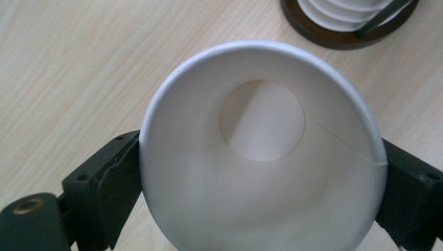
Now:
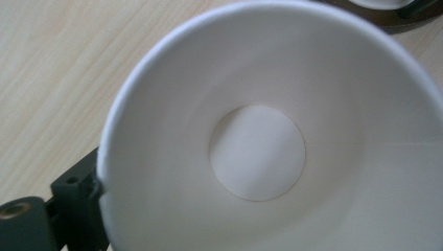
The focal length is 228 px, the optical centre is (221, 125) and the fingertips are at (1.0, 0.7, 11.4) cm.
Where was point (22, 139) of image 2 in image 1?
[56, 131]
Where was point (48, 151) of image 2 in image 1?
[77, 141]
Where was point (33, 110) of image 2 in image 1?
[66, 107]
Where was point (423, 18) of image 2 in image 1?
[372, 38]
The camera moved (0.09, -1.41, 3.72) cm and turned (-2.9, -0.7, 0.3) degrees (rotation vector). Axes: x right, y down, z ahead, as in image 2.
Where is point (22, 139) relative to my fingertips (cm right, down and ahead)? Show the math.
In image 1: (56, 131)
Lens distortion: small
With the camera's turn undone = (56, 131) rotated by (2.9, 0.7, -0.3) degrees = (60, 120)
Parallax in x = 60 - 22 = 38 px
Pixels from centre = 60 - 221 = -161 px
Depth = (focal length · move right - pixels from centre · move ahead) / parallax = (228 · 0.09 - (-161) · 3.72) / 38 = (20.52 - (-598.92)) / 38 = 619.44 / 38 = 16.3 cm
Right of the camera ≈ -14.4 cm
Down from the camera ≈ 1.0 cm
From the fingertips = (right, down, depth) - fingertips = (-14.4, 1.0, 16.3) - (1.0, 0.7, 11.4) = (-15.4, 0.3, 4.9) cm
Between the fingers? no
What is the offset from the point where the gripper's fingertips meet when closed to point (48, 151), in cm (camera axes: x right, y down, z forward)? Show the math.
In image 1: (77, 141)
Lens distortion: small
With the camera's turn undone = (77, 141) rotated by (2.9, 0.7, -0.3) degrees = (81, 130)
Parallax in x = 81 - 48 = 33 px
Pixels from centre = 81 - 221 = -140 px
Depth = (focal length · move right - pixels from centre · move ahead) / parallax = (228 · 0.09 - (-140) · 3.72) / 33 = (20.52 - (-520.8)) / 33 = 541.32 / 33 = 16.4 cm
Right of the camera ≈ -12.6 cm
Down from the camera ≈ 1.8 cm
From the fingertips = (right, down, depth) - fingertips = (-12.6, 1.8, 16.4) - (1.0, 0.7, 11.4) = (-13.6, 1.1, 5.0) cm
Between the fingers? no
